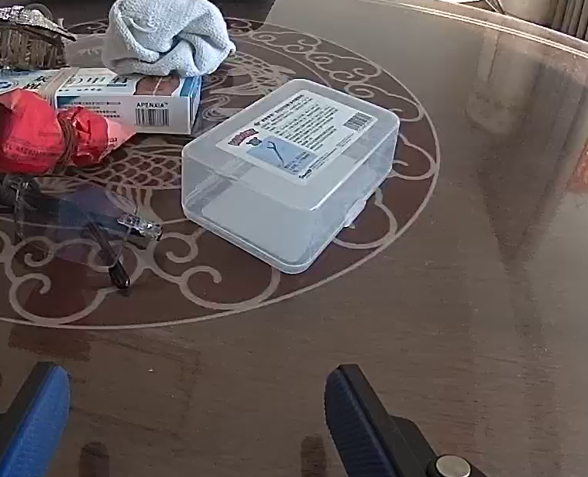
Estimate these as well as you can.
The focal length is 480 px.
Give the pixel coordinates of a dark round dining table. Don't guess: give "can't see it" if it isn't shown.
<534, 197>

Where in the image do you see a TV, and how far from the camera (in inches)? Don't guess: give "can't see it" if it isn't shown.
can't see it

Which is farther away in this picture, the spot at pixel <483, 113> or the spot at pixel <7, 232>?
The spot at pixel <483, 113>

